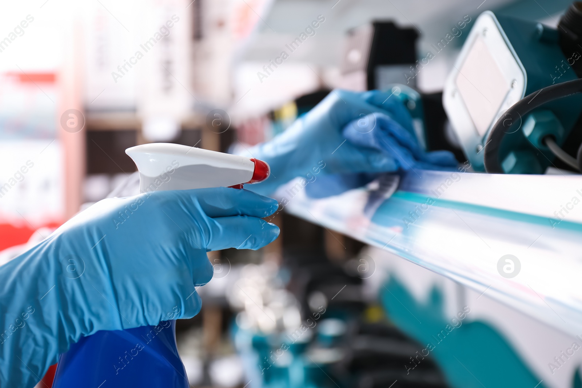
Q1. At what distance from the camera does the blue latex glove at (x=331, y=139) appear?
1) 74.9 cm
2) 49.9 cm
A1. 2)

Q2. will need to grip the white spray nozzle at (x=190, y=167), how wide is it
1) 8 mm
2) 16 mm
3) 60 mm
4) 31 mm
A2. 4)

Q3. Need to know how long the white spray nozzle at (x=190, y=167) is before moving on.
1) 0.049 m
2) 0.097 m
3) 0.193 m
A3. 2)

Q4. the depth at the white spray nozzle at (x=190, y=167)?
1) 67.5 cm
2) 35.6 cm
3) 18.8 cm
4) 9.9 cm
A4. 2)

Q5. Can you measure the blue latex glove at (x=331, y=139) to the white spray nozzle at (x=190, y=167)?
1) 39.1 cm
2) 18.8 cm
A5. 2)

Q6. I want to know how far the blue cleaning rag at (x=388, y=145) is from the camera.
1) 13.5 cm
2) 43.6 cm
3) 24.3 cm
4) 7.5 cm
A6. 2)

